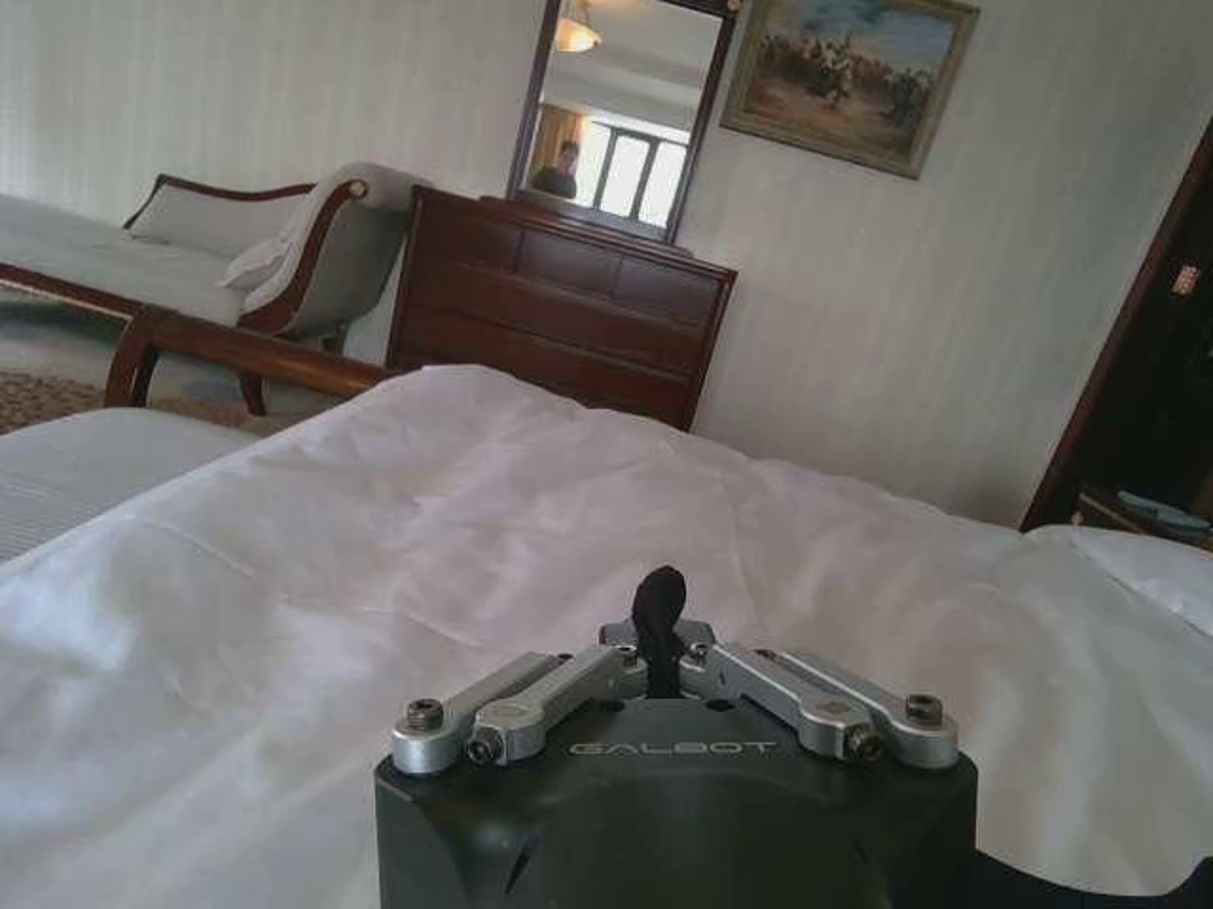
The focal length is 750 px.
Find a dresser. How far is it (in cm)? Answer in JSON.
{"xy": [603, 317], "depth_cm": 266.5}
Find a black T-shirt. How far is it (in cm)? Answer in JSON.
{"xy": [550, 180], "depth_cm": 296.3}
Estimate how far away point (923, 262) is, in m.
2.995
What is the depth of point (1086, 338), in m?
3.035
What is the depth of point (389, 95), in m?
2.941
